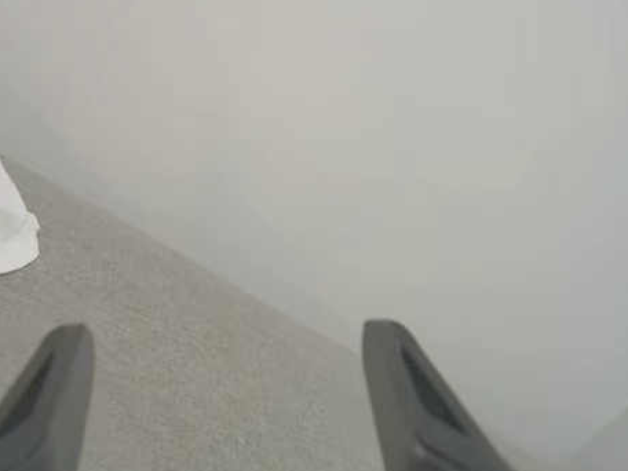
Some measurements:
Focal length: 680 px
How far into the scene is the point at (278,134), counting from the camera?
60.9 cm.
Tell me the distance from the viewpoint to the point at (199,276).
41.7 cm.
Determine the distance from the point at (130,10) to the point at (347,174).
24.4 cm.
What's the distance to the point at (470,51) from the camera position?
59.3 cm.
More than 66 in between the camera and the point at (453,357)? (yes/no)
No.
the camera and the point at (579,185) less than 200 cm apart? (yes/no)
Yes.
